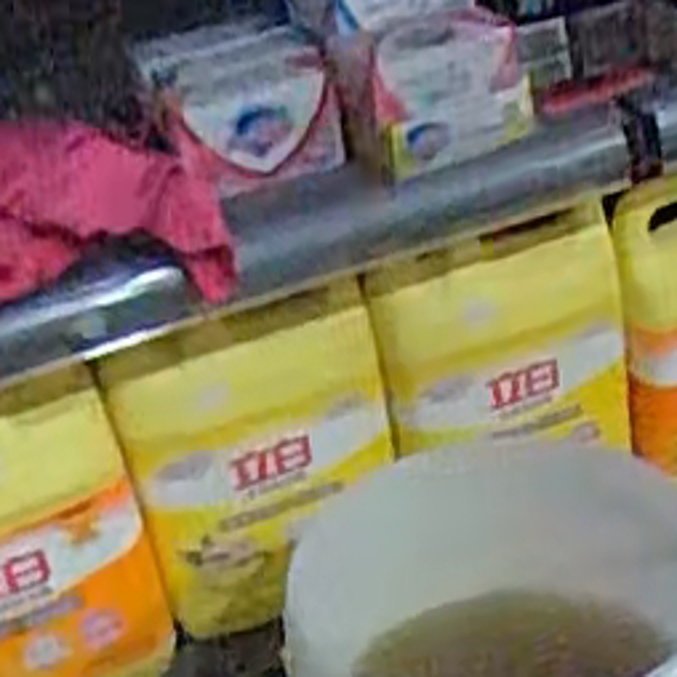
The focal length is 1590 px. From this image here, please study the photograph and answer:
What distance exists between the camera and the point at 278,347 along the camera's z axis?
1.08m

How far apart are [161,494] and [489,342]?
9.87 inches

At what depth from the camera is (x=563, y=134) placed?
1.06 meters

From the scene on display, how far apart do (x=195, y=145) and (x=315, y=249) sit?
10.0 cm

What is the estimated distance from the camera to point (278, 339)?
107.0 cm

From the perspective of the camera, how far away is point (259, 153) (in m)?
1.03

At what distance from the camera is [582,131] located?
1065 millimetres

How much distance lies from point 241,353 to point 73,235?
0.493ft

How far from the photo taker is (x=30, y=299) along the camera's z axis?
0.94m

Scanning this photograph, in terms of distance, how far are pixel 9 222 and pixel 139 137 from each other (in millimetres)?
130

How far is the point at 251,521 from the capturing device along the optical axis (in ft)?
3.69

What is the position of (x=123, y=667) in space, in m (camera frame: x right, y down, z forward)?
(-0.150, 0.230, 1.116)

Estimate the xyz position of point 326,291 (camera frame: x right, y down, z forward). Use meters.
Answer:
(-0.007, -0.030, 1.044)

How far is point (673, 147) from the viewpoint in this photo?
42.98 inches

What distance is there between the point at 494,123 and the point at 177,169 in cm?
20.5

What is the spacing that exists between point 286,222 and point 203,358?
108mm

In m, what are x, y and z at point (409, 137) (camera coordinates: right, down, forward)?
(0.045, -0.125, 1.012)

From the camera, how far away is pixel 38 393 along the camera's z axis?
103.1 centimetres
